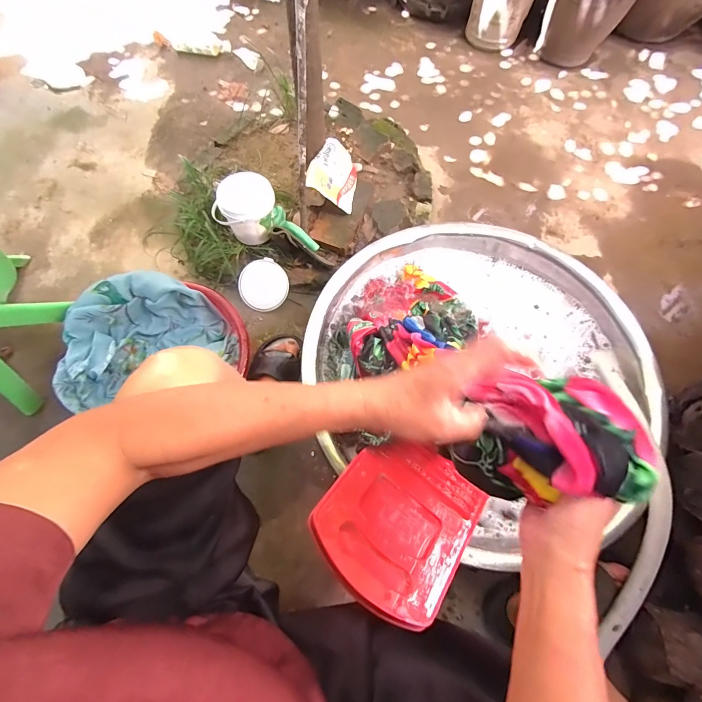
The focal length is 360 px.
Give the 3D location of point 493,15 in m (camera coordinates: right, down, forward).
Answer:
(0.452, -1.082, 1.112)

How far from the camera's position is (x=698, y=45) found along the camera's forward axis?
3.825 feet

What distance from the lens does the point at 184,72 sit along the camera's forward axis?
3.842ft

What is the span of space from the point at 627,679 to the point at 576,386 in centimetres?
63.2

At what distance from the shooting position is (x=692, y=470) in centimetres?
68.1

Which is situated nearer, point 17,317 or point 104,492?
point 104,492

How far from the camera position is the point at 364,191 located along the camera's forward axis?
97.3cm

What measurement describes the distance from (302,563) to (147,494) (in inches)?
18.09

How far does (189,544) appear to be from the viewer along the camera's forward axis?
0.379 metres

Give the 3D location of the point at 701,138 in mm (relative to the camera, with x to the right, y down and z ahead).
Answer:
(1047, -641, 1094)

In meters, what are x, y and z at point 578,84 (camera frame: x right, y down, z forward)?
(0.737, -0.873, 1.156)

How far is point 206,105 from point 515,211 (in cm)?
102.3

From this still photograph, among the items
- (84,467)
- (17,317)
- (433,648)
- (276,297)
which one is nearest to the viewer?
(84,467)

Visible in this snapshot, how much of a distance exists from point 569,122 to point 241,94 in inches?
41.51

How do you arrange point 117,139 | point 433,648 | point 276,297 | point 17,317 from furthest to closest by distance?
point 117,139 → point 276,297 → point 17,317 → point 433,648

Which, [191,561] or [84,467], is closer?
[84,467]

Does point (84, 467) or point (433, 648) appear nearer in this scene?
point (84, 467)

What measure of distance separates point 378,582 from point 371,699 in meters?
0.110

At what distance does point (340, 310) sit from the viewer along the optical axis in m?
0.738

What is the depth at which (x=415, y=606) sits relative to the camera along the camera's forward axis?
491 mm

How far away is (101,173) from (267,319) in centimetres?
76.3

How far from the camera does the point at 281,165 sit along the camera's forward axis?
982mm

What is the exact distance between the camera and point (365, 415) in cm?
30.5
